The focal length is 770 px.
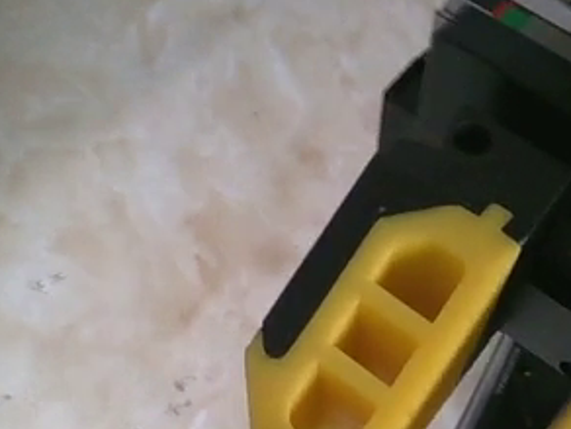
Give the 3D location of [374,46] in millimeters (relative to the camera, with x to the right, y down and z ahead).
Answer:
(57, -105, 501)

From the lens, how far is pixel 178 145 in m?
0.376

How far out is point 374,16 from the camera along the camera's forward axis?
51.1cm

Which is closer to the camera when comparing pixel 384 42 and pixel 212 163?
pixel 212 163

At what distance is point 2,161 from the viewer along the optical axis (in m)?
0.318

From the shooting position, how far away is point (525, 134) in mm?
126

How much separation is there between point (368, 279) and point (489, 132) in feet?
0.101

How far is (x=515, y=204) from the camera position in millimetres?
113

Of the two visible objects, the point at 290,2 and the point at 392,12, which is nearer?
the point at 290,2

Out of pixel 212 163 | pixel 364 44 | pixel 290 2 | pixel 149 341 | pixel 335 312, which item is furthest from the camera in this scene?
pixel 364 44

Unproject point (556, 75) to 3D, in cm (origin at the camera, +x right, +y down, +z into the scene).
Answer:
(4.2, -2.1, 12.0)

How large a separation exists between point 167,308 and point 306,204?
0.355ft

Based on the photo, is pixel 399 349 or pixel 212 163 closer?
pixel 399 349

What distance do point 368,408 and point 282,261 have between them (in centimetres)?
28.4

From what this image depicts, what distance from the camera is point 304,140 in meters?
0.431

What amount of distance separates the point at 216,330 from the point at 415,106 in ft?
0.752

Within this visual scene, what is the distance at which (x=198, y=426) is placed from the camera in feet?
1.087

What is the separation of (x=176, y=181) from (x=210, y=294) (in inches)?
2.17

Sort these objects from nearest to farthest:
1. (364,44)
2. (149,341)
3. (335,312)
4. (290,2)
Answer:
(335,312), (149,341), (290,2), (364,44)

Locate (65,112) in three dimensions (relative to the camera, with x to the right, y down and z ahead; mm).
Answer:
(-93, -42, 344)

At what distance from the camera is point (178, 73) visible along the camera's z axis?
39.1 centimetres

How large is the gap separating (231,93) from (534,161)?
0.304m

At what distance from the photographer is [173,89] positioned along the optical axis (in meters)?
0.385
